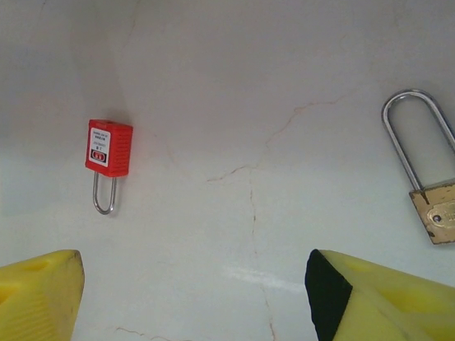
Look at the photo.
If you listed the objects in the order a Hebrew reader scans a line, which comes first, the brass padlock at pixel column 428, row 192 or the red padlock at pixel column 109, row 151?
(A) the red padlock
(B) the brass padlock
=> B
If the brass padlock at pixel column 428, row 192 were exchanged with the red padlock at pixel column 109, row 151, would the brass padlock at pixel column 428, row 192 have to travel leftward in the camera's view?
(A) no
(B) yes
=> B
